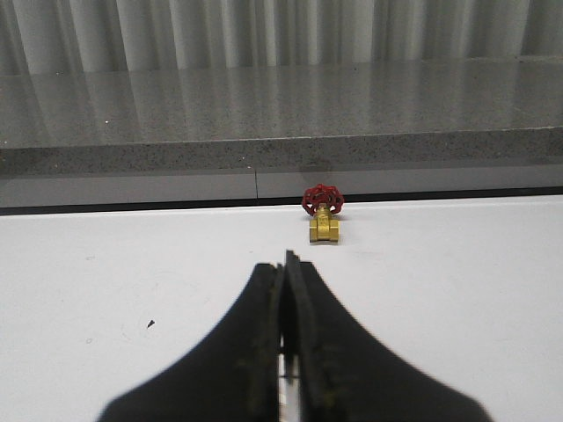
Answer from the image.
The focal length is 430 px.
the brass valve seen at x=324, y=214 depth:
51.6 cm
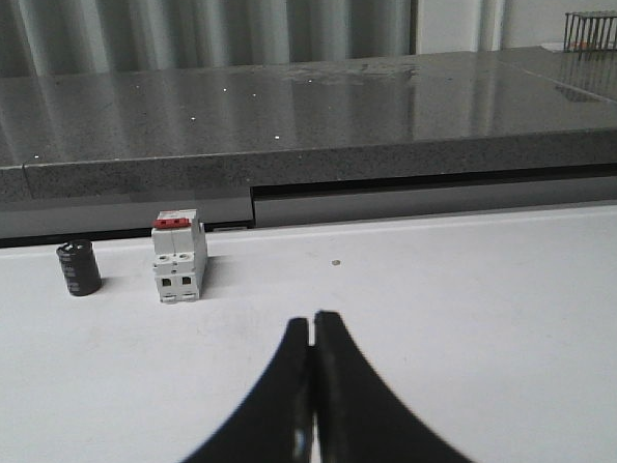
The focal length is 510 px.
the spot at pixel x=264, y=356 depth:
39.8 cm
